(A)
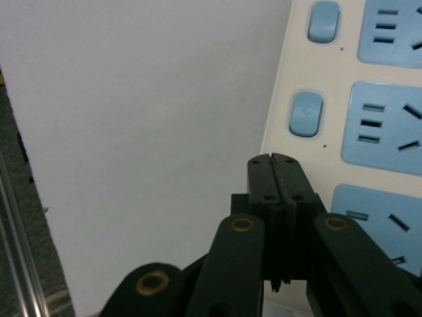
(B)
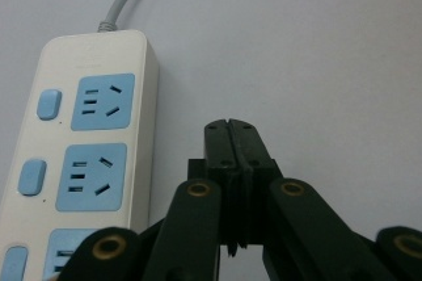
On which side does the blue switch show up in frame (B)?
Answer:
left
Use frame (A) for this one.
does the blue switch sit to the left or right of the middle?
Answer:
right
